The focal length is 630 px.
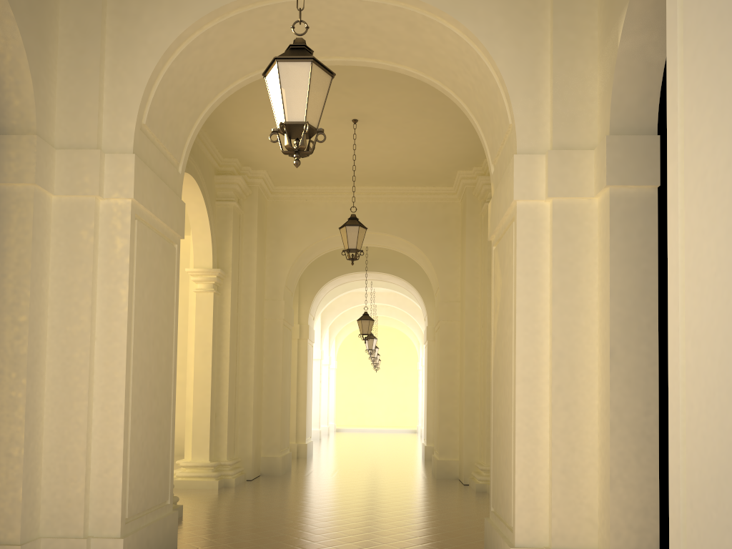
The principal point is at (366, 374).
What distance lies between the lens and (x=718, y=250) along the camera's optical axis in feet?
7.26

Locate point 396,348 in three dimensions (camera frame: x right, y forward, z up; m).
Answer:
(1.99, 40.98, 1.69)

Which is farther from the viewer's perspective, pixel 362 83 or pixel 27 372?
pixel 362 83

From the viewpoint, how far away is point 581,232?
563cm

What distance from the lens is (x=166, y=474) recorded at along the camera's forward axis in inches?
273

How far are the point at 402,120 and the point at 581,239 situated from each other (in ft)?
20.6

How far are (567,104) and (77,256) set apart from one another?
4.71 m

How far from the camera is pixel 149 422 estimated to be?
6.43m

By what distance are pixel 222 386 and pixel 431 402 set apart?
7.79 m

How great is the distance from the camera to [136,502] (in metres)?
6.11

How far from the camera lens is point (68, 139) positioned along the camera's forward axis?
5838 millimetres

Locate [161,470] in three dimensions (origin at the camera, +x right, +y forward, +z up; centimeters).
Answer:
(-222, 677, -104)

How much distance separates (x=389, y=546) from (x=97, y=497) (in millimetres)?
3322

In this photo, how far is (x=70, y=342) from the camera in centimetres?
575

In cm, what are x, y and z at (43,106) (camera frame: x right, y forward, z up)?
(-291, 565, 242)

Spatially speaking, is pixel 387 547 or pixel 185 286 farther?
pixel 185 286

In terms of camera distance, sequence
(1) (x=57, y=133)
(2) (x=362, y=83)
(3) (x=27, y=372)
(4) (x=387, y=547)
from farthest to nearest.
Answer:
1. (2) (x=362, y=83)
2. (4) (x=387, y=547)
3. (1) (x=57, y=133)
4. (3) (x=27, y=372)

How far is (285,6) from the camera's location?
6197 millimetres

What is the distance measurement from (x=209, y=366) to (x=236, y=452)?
6.77ft

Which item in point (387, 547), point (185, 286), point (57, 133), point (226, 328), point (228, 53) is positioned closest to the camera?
point (57, 133)

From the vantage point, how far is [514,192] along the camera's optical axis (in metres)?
5.73

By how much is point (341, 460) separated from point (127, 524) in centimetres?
1247

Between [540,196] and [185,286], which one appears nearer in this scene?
[540,196]
